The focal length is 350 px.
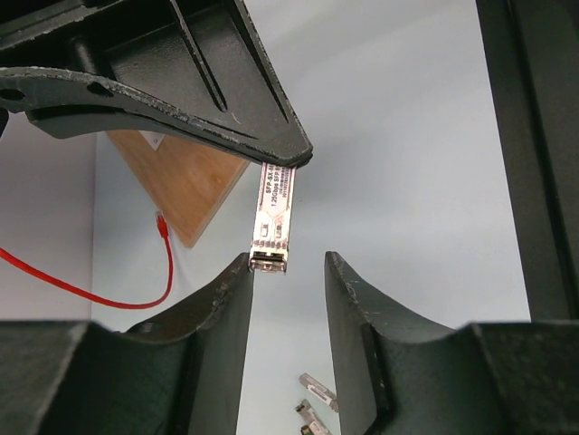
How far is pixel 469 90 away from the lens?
356 mm

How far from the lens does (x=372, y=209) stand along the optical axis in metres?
0.394

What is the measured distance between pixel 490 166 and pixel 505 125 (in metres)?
0.041

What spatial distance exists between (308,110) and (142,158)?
318 mm

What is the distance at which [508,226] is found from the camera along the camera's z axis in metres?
0.325

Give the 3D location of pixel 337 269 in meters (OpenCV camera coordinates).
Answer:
(0.016, 0.018, 0.129)

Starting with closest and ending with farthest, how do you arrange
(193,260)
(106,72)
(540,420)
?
(540,420) < (106,72) < (193,260)

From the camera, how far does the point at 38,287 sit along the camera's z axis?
1.957 ft

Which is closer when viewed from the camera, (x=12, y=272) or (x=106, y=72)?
(x=106, y=72)

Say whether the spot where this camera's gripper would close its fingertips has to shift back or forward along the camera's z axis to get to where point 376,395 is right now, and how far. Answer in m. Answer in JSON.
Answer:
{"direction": "back", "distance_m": 0.085}

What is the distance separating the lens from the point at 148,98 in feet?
0.470

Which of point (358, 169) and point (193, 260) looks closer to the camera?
point (358, 169)

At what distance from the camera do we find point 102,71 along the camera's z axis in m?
0.140

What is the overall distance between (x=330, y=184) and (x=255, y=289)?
168 mm

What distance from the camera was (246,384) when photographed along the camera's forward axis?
45.5cm

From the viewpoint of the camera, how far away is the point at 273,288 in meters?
0.449

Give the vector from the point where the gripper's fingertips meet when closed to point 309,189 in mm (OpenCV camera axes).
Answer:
(23, -55, 288)

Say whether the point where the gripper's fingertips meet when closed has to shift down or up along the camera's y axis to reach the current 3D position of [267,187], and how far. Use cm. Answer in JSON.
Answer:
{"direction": "up", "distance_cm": 3.1}

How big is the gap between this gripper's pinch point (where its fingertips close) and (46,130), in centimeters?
13.3

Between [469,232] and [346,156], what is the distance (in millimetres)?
158

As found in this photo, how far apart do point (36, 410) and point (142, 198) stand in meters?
0.627

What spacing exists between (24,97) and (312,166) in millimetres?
327

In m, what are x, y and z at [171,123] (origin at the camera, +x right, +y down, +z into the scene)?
(-0.052, -0.041, 0.151)

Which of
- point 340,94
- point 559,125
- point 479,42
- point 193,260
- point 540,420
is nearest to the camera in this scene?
point 540,420

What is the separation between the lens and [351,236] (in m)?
0.404

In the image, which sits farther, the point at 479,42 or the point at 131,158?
the point at 131,158

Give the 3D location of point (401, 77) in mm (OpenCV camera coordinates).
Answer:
(122, -160, 394)
